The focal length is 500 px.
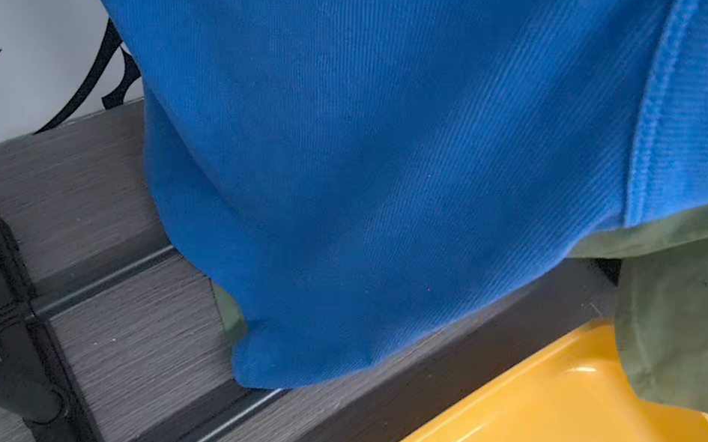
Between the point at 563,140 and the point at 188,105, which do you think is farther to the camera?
the point at 188,105

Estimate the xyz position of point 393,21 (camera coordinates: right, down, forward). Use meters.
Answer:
(0.015, -0.067, 0.189)

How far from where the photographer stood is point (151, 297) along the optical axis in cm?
46.3

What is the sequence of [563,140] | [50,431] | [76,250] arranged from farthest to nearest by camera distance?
[76,250] > [50,431] > [563,140]

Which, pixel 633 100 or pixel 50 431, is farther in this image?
pixel 50 431

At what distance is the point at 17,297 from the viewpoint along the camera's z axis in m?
0.41

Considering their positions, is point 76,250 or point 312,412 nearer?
point 312,412

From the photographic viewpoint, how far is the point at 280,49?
0.23 meters

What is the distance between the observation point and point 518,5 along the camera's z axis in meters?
0.15

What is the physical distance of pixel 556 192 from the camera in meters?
0.17

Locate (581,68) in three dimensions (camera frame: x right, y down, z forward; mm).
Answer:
(66, -40, 150)

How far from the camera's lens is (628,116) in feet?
0.47

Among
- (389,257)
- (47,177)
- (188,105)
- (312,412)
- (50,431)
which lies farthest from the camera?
(47,177)

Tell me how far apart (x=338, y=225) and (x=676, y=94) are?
168mm

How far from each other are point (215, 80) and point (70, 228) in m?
0.29

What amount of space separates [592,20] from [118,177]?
487 millimetres

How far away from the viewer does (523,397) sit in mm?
463

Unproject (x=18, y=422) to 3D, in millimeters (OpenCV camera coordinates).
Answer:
(-271, 153, 394)

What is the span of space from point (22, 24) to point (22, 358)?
0.28 meters

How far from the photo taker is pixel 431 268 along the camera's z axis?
0.23 m

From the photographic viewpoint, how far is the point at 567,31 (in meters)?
0.15

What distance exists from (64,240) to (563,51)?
472mm

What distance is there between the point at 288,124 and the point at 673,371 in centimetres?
23.3
